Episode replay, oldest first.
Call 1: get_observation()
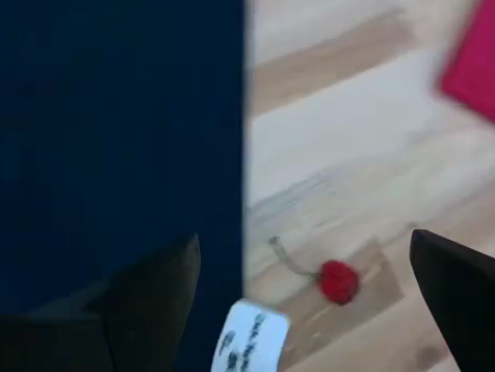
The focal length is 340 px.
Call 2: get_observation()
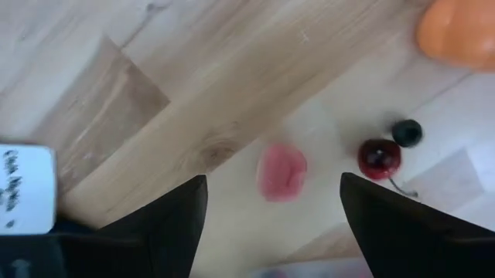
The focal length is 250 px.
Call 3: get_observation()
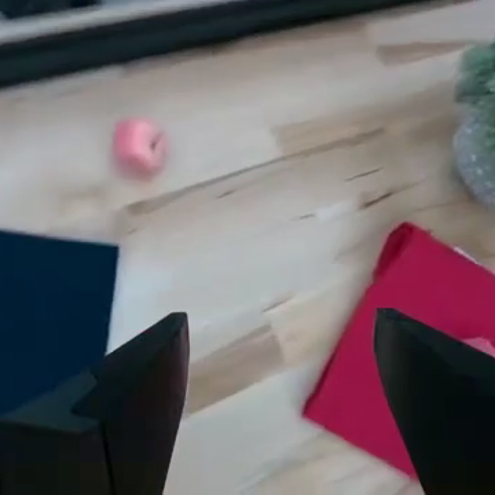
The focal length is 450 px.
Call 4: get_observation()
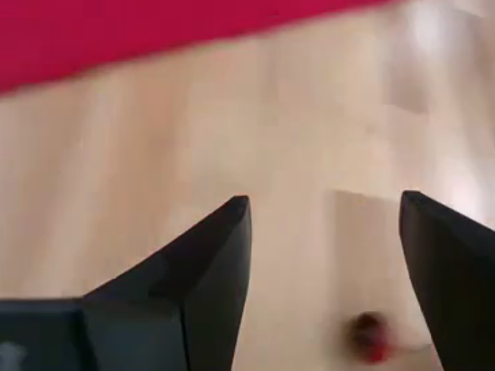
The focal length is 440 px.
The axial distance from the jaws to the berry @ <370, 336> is 2.9in.
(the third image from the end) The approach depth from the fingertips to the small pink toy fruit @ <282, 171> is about 1.0in.
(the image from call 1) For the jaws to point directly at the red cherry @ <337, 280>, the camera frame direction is down.
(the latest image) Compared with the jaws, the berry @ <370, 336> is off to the right.
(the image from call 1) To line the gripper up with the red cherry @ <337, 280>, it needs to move 0.9in to the right.
